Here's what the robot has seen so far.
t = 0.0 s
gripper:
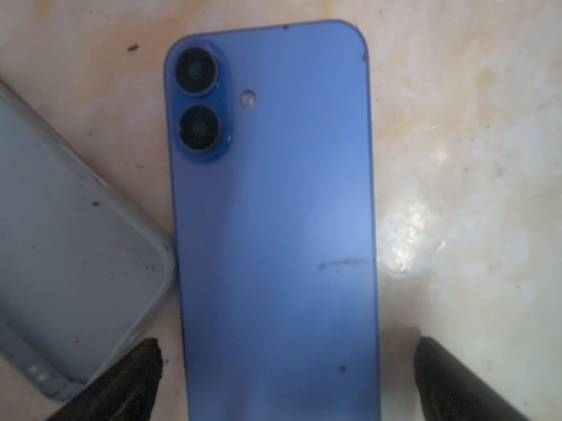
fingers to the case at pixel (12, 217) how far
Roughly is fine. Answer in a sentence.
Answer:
It's 0.12 meters.
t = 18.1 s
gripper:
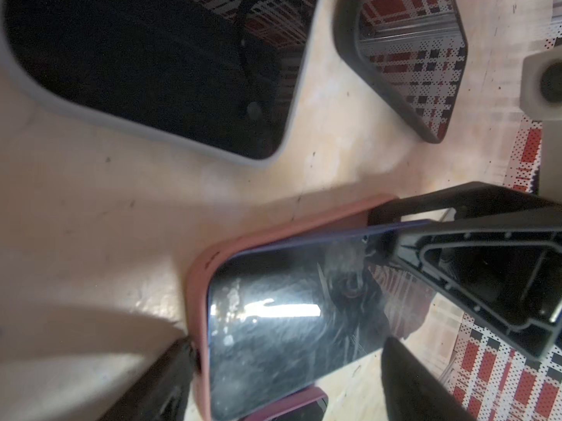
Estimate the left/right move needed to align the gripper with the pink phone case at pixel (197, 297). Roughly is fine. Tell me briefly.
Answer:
0.03 meters to the left, roughly.
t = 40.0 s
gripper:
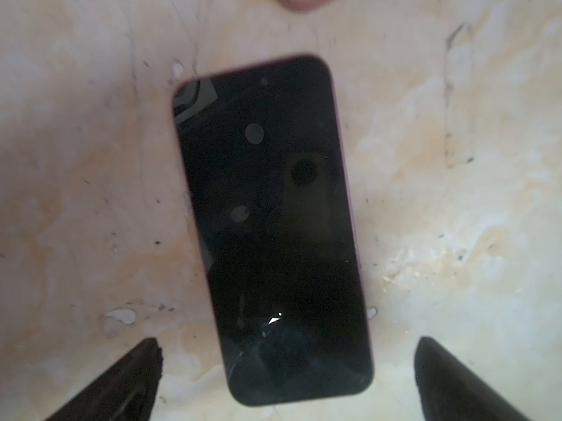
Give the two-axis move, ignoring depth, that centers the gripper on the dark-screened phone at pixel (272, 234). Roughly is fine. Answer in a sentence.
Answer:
Shift 0.01 meters to the left and 0.02 meters up.
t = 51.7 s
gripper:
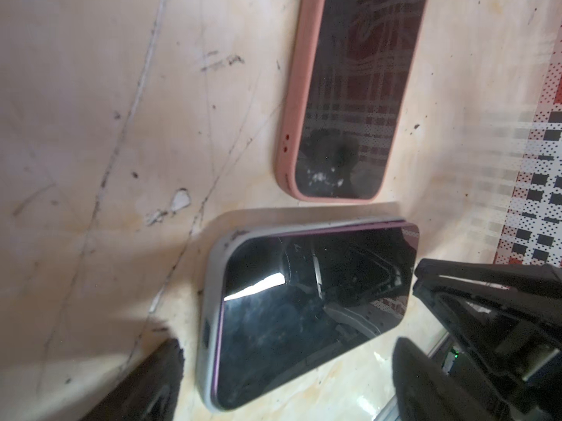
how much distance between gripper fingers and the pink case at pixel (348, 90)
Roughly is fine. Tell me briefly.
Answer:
Around 0.10 meters to the pink case at pixel (348, 90).
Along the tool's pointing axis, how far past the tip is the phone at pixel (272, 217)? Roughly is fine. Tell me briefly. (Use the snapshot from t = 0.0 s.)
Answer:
0.02 meters or so.
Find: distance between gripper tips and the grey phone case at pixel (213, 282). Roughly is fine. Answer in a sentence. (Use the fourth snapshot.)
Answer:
That's about 0.04 meters.
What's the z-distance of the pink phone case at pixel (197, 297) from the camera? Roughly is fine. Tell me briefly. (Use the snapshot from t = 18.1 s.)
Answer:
Looks like 0.09 meters.
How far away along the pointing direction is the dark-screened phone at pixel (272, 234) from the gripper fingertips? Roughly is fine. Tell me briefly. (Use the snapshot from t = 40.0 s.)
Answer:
The dark-screened phone at pixel (272, 234): 0.05 meters.
